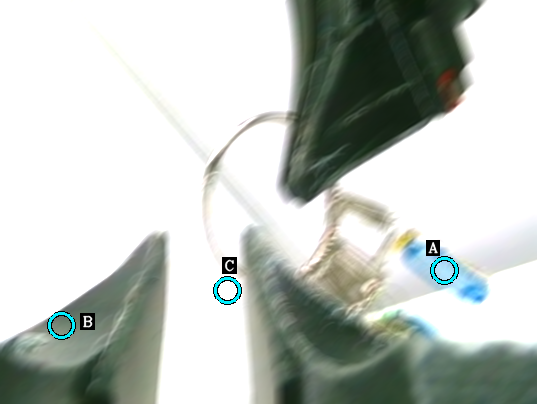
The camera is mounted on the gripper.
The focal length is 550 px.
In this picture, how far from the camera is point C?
Roughly 100.3 cm
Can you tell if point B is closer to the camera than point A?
Yep
